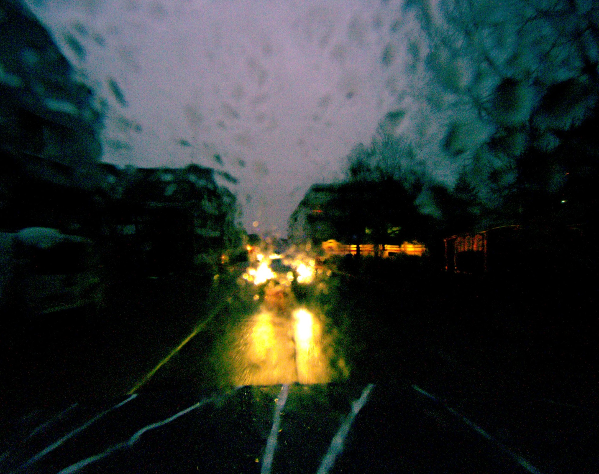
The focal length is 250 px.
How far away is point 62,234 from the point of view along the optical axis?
27.7 ft

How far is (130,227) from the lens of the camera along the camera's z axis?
1883cm

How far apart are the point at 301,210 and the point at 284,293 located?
40742 millimetres

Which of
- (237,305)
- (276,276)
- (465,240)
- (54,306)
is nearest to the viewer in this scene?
(54,306)

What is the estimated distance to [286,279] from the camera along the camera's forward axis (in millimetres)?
9181

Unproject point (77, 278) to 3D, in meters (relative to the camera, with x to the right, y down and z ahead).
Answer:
(-4.03, 0.74, 4.30)

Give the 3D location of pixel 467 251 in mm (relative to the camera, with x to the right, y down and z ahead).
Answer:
(7758, 703, 12140)

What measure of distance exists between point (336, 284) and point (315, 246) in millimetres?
32403

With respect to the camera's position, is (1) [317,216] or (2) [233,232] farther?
(1) [317,216]

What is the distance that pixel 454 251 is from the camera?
1408 cm

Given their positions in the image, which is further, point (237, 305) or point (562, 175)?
point (237, 305)

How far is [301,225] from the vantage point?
48948 millimetres

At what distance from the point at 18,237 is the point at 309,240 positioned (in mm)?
35197

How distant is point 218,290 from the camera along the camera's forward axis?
35.4 ft

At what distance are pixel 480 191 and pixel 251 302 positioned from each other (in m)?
19.3

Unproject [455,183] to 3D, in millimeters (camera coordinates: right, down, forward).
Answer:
(11973, -4044, 20562)

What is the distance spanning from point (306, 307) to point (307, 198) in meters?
37.7

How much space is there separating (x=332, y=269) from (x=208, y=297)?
13331 millimetres

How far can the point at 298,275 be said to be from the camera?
31.4ft

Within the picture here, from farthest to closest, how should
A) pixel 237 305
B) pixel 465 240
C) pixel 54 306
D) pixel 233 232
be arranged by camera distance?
pixel 233 232 → pixel 465 240 → pixel 237 305 → pixel 54 306

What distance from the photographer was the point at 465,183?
1984cm

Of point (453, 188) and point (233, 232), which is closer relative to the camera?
point (453, 188)

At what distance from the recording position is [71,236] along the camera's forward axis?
28.6 ft
